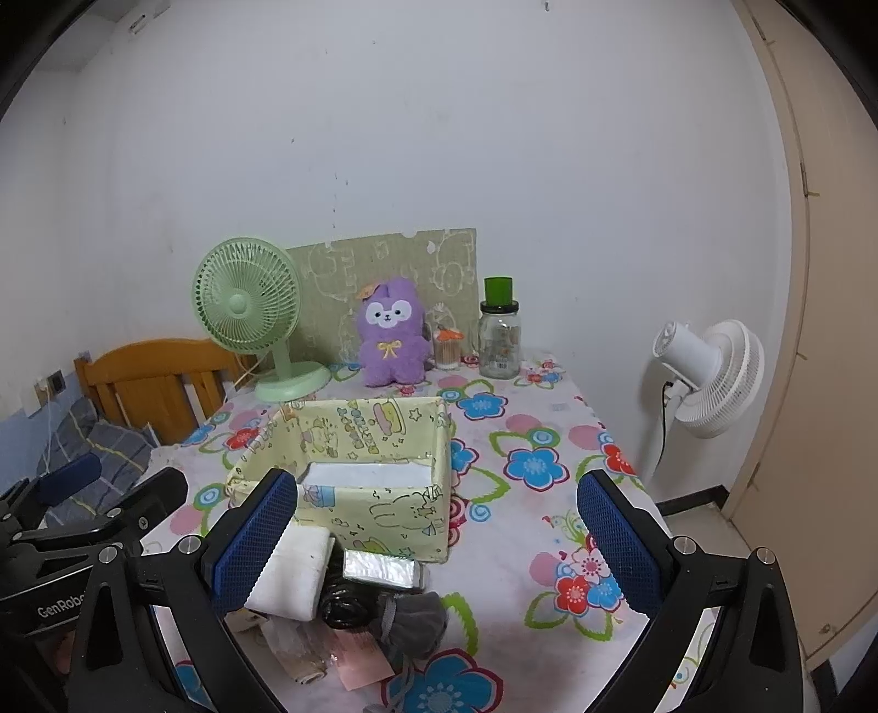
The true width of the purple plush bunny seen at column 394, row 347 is 13 cm.
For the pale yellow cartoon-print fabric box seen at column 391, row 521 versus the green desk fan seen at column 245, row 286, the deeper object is the green desk fan.
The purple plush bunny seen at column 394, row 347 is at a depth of 63 cm.
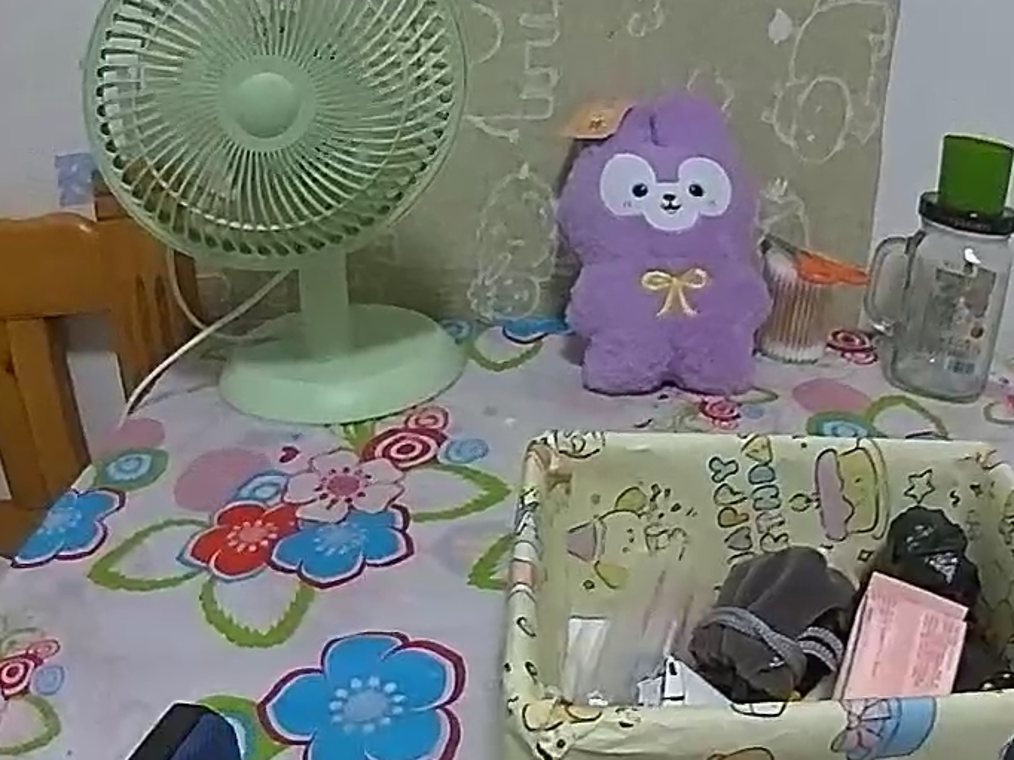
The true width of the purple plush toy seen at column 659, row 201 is 13 cm.
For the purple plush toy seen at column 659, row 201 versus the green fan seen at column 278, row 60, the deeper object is the purple plush toy.
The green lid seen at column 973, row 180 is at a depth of 57 cm.
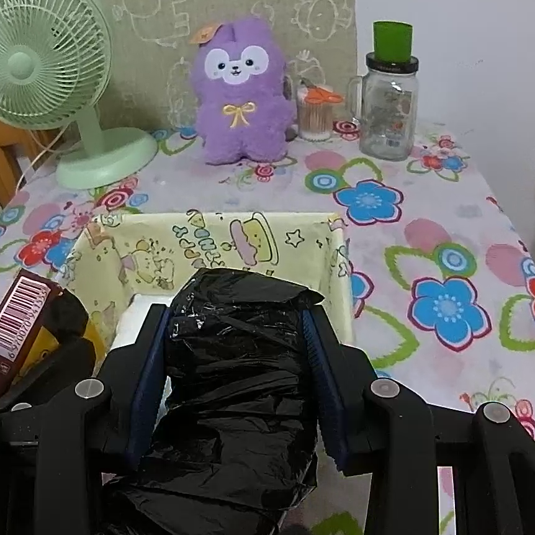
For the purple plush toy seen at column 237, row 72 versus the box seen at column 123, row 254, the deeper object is the purple plush toy.
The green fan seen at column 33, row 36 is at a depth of 36 cm.
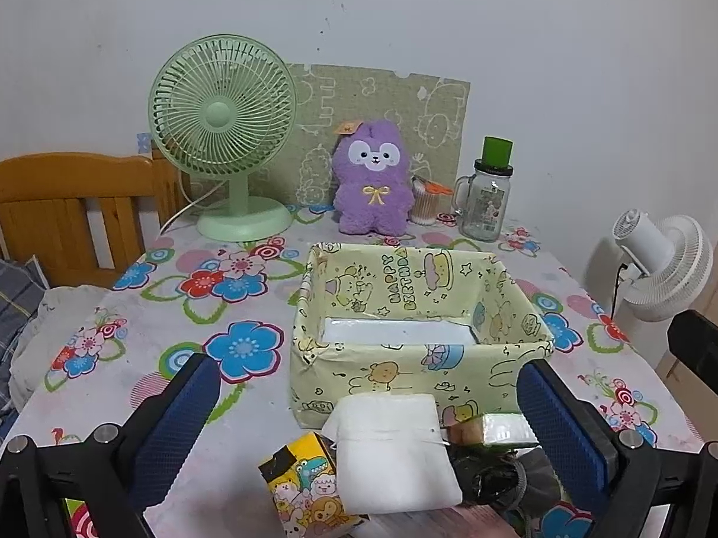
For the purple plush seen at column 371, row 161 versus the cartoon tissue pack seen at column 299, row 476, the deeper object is the purple plush.
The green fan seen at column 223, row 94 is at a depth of 43 cm.
